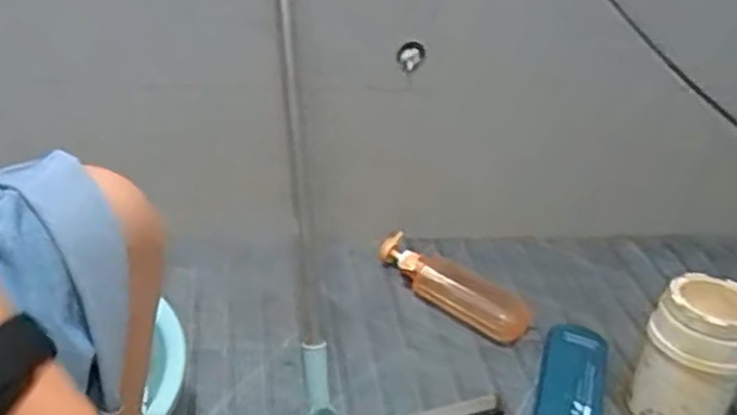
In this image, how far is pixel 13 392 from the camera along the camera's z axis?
0.937ft

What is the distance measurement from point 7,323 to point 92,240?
170 mm

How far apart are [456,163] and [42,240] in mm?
784

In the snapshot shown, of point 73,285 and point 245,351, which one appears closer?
point 73,285

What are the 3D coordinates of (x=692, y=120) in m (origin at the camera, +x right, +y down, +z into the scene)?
(0.344, -0.092, 0.850)

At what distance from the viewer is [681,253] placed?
4.226 feet

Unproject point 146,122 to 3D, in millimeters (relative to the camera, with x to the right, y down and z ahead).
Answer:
(-340, -130, 1122)

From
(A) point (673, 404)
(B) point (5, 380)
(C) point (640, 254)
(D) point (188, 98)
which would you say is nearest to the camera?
(B) point (5, 380)

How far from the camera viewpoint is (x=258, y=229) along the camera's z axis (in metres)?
1.164

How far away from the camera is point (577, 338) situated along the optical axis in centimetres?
102.1

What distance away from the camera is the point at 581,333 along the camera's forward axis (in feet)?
3.358

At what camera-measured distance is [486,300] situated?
1.085 m

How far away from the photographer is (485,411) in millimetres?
941

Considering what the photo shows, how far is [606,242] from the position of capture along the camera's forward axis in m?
1.292

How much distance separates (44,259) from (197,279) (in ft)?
2.150

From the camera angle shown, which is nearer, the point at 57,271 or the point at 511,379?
the point at 57,271

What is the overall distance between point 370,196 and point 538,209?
30.2 centimetres

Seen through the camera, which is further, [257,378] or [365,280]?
[365,280]

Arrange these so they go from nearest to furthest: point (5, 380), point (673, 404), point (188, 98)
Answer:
point (5, 380)
point (673, 404)
point (188, 98)

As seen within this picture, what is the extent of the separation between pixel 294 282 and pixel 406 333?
18.2 cm

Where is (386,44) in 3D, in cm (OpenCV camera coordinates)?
(2.4, -23.6, 110.5)

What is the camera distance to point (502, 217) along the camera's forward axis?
46.95 inches

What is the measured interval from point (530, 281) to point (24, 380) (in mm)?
969
